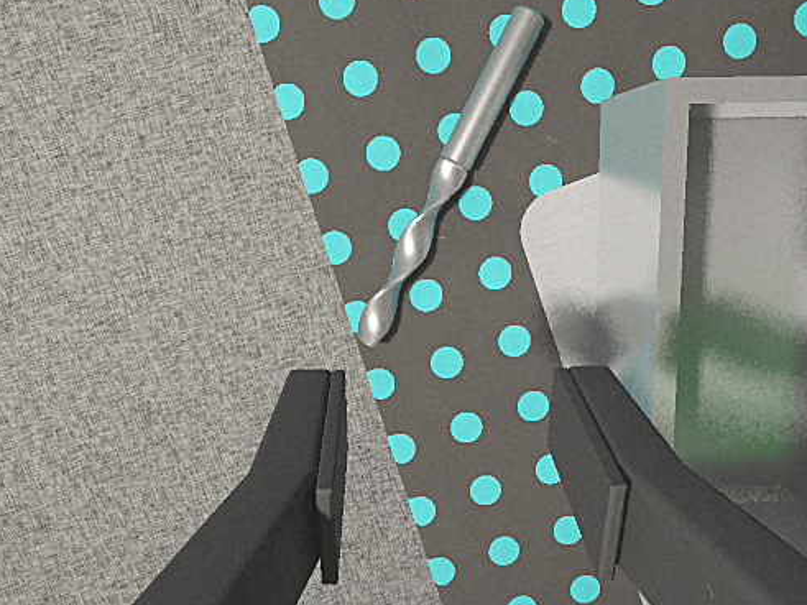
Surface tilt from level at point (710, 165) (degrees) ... 0 degrees
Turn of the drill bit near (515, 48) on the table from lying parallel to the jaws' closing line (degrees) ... 63 degrees
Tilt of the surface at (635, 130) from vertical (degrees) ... 0 degrees
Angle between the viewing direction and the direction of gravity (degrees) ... 10 degrees
